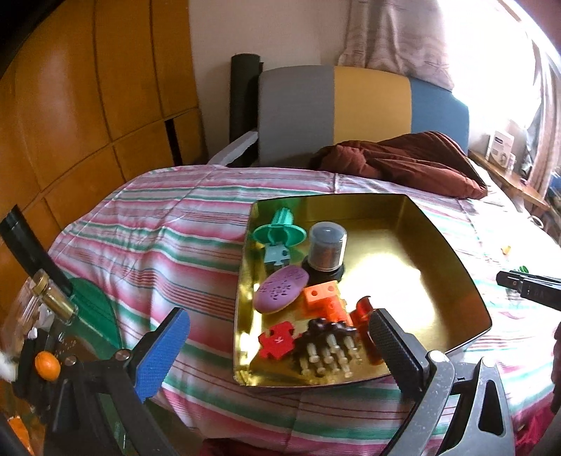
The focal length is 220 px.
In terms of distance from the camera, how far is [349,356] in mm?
162

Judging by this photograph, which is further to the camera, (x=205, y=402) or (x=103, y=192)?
(x=103, y=192)

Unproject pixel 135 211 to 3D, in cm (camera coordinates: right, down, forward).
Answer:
(-37.6, -8.8, 47.0)

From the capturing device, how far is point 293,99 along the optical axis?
854 millimetres

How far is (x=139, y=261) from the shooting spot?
0.332 metres

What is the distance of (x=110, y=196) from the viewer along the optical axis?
569 mm

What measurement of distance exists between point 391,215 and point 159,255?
16.28 inches

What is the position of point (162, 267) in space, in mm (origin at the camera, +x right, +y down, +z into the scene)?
(-183, 34, 302)

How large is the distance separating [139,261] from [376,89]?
1.095 meters

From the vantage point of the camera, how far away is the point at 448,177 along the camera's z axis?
1.333 feet

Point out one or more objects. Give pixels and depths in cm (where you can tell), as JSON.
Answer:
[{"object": "brown blanket", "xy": [403, 163], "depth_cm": 45.8}, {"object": "gold metal tray", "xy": [452, 253], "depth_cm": 21.9}, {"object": "glass side table", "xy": [88, 316]}, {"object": "grey capped jar", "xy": [328, 249], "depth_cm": 23.4}, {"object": "bottle", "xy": [53, 295]}]

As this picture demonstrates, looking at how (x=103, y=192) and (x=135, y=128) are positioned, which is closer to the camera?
(x=103, y=192)

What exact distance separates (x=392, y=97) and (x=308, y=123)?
1.445 ft

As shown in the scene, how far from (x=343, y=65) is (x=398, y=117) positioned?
0.433 metres

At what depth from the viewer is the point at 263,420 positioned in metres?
0.155

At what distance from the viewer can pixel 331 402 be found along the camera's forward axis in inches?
6.38

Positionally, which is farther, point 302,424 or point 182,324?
point 302,424

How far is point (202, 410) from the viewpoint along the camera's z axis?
16.3cm
